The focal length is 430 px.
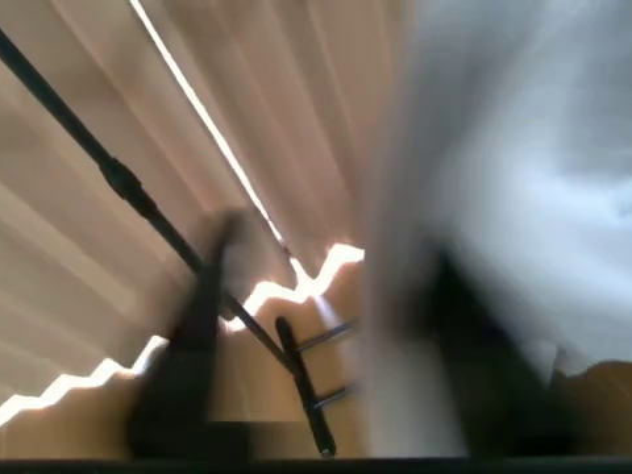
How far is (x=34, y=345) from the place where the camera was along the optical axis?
1115 mm

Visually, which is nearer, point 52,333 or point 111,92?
point 111,92

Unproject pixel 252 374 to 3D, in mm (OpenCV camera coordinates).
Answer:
(-179, 377, 1180)

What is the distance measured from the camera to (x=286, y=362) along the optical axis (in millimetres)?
1017

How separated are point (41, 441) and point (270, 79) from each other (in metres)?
1.270

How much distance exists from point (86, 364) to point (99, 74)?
89.9 cm

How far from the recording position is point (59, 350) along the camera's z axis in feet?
3.817

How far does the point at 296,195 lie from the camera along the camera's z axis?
1015 mm

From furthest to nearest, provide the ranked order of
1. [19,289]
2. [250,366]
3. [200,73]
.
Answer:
[250,366], [19,289], [200,73]

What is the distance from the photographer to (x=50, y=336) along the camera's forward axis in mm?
1105

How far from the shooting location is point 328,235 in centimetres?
116.4

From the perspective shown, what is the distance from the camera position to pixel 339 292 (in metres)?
1.236

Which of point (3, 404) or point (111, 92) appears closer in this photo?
point (111, 92)

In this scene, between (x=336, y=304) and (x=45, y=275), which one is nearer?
(x=45, y=275)

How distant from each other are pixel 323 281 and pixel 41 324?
2.490 feet

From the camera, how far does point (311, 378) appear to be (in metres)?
1.119

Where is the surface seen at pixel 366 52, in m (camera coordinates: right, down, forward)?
(0.092, -0.345, 0.812)

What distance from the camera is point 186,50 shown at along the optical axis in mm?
684

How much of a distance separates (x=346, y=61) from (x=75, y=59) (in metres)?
0.471

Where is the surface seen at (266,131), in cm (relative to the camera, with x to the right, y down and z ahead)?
(-10.2, -21.4, 86.6)

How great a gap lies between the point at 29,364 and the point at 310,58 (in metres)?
1.115

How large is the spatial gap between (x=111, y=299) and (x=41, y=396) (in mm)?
504

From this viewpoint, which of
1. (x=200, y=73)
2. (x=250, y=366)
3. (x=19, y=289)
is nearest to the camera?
(x=200, y=73)
